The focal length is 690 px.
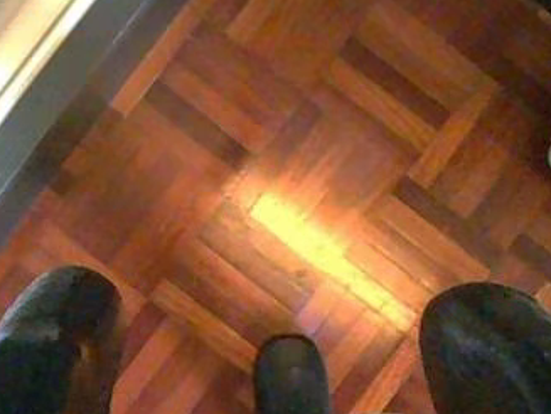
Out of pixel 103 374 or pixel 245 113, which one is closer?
pixel 103 374

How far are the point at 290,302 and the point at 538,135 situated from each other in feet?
0.930

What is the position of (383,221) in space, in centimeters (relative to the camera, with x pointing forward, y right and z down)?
(65.9, 10.0, 1.5)

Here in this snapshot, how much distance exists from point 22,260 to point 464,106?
1.438ft

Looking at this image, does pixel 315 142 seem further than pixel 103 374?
Yes

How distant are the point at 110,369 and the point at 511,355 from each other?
0.170 ft

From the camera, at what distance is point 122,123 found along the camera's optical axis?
64.6 cm

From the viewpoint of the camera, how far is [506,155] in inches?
26.47

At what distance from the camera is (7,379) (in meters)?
0.068

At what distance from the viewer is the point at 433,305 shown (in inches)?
4.14

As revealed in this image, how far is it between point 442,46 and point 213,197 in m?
0.260

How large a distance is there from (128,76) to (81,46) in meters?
0.090

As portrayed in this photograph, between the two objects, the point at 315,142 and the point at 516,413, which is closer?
the point at 516,413

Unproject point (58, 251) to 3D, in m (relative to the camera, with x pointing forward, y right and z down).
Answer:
(0.626, -0.203, 0.041)

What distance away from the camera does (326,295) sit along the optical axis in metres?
0.651

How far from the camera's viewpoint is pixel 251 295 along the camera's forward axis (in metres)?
0.644

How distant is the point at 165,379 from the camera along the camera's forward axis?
0.625 metres

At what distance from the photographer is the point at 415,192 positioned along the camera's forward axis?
0.664 m

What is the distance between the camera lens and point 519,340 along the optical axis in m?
0.081

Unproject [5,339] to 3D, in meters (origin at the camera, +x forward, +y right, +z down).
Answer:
(0.075, -0.031, 0.015)

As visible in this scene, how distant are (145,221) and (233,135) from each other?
11.6 centimetres
